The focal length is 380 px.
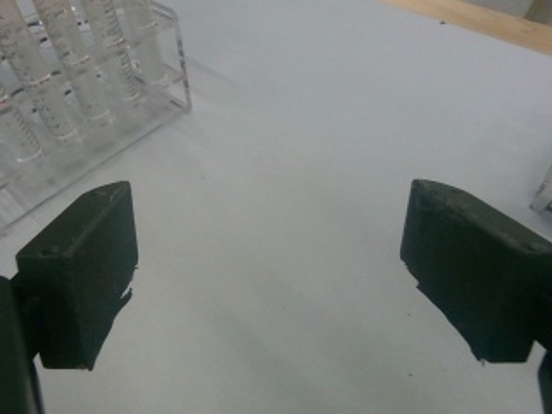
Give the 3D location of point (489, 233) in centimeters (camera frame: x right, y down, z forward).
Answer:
(4.2, 0.5, 7.9)

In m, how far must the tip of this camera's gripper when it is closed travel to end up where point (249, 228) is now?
0.10

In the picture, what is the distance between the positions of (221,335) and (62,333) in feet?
0.38

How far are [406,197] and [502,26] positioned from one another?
29.0 centimetres

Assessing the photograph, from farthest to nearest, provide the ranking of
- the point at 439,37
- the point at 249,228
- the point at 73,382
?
the point at 439,37 → the point at 249,228 → the point at 73,382

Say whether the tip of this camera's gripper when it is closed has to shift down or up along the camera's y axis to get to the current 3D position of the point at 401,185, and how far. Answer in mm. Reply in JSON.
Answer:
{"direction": "up", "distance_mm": 22}

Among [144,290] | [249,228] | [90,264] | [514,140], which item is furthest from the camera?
[514,140]

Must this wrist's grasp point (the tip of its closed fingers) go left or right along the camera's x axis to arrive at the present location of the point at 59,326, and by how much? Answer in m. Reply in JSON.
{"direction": "left", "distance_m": 0.040}

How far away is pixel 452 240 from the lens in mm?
87

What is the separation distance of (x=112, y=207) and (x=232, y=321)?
0.12 m

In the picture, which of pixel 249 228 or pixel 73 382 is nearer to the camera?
pixel 73 382

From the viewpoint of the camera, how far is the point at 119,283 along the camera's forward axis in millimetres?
86

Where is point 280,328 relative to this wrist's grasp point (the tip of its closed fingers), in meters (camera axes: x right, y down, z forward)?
(0.003, 0.050, 0.069)

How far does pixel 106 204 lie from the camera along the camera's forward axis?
0.270 ft

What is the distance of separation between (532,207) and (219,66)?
24.5 centimetres

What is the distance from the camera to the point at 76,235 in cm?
7.0

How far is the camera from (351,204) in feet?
0.75

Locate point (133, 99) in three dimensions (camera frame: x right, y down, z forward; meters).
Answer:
(-0.093, -0.071, 0.238)

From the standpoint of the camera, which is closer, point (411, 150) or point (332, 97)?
point (411, 150)

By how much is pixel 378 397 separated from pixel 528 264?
117 millimetres

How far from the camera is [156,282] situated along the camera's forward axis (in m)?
0.19

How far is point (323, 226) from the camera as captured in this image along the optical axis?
0.22 meters

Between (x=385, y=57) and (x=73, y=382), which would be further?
(x=385, y=57)

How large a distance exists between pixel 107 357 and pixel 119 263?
0.11 m

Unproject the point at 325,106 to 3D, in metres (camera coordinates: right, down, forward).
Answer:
(0.036, -0.076, 0.285)

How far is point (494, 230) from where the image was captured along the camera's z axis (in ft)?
0.26

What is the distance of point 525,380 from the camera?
0.17 m
